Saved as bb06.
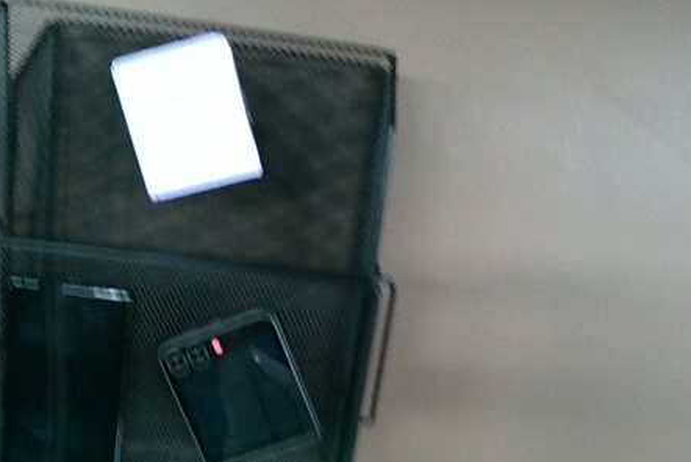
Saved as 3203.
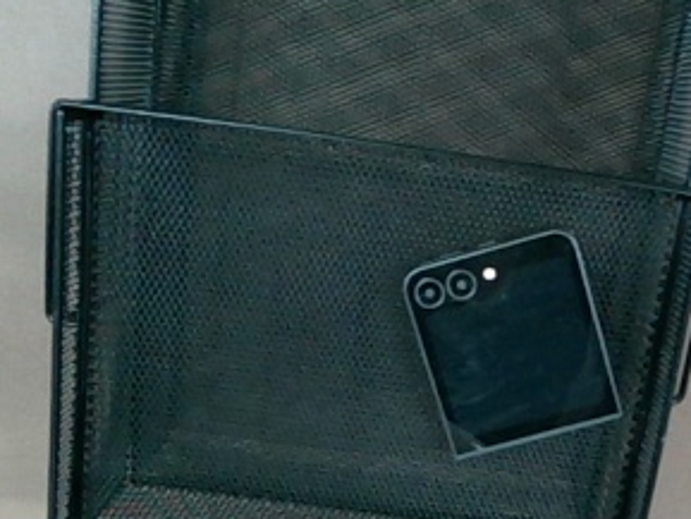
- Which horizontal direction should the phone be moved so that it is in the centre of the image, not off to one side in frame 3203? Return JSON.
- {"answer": "left"}
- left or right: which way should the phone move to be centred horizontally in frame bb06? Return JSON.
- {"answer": "right"}
